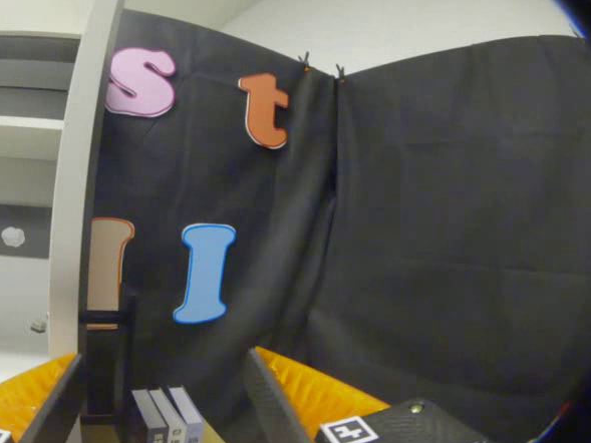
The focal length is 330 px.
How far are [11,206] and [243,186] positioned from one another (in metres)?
0.57

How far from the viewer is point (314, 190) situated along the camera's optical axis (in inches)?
34.71

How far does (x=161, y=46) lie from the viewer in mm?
729

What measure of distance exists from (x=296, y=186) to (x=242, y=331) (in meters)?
0.47

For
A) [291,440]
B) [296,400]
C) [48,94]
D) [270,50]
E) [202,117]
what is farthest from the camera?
[270,50]

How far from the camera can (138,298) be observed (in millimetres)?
705

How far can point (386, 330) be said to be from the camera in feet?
2.50

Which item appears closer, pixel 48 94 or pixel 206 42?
pixel 48 94

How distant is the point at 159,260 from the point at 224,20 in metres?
1.92

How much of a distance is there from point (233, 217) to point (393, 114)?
0.56 meters

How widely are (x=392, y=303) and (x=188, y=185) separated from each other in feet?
2.02

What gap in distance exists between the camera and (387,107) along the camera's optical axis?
85.4 centimetres

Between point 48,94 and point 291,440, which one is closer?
point 291,440

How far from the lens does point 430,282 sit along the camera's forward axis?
2.355 feet

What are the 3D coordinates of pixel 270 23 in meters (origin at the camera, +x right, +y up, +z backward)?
(-0.009, 1.194, -1.451)

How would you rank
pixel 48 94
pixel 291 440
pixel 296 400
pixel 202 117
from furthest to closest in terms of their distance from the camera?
pixel 202 117 → pixel 48 94 → pixel 296 400 → pixel 291 440

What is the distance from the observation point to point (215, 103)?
798 mm

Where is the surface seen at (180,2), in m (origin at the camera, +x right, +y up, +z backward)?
(-0.526, 1.553, -1.479)

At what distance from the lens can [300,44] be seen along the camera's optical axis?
130.0cm

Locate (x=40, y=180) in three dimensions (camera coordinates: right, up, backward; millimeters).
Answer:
(-510, 101, -497)

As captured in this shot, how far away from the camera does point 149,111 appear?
0.69 m

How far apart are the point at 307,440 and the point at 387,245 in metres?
0.76

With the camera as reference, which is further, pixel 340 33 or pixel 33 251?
pixel 340 33
